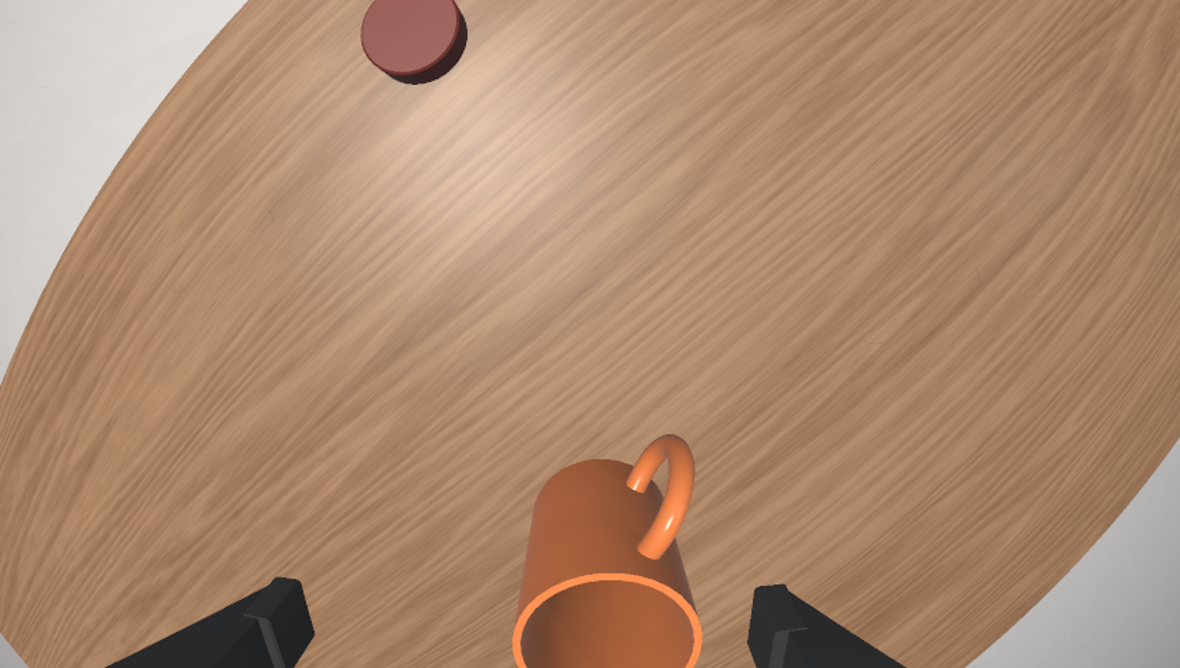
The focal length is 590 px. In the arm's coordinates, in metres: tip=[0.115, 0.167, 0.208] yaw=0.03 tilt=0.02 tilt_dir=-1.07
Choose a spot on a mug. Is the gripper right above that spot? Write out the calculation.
Mug: pixel (608, 544)
Where the gripper would land: (556, 384)
Gap right in the image ≈ 0.021 m
Gap up in the image ≈ -0.040 m
Image right, in the arm's axes = (cos(yaw), sin(yaw)) = (cos(0.03), sin(0.03)) = (1.000, 0.030)
Image up, in the arm's axes = (-sin(yaw), cos(yaw)) = (-0.030, 1.000)
Move = gap right · image right + gap up · image up = 0.021 · (1.000, 0.030) + (-0.040) · (-0.030, 1.000) = (0.022, -0.039) m
New position = tip + move = (0.115, 0.167) + (0.022, -0.039) = (0.137, 0.128) m
Distance to move = √(0.022² + (-0.039)²) = 0.045 m
Lined up (within 0.02 m)? 0.045 ≥ 0.02, so no
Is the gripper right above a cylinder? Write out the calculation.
Cylinder: pixel (413, 38)
Where the gripper would land: (556, 384)
Gap right in the image ≈ -0.058 m
Gap up in the image ≈ 0.162 m
Image right, in the arm's axes = (cos(yaw), sin(yaw)) = (cos(0.03), sin(0.03)) = (1.000, 0.030)
Image up, in the arm's axes = (-sin(yaw), cos(yaw)) = (-0.030, 1.000)
Move = gap right · image right + gap up · image up = -0.058 · (1.000, 0.030) + 0.162 · (-0.030, 1.000) = (-0.063, 0.160) m
New position = tip + move = (0.115, 0.167) + (-0.063, 0.160) = (0.052, 0.327) m
Distance to move = √((-0.063)² + 0.160²) = 0.172 m
Lined up (within 0.02 m)? 0.172 ≥ 0.02, so no
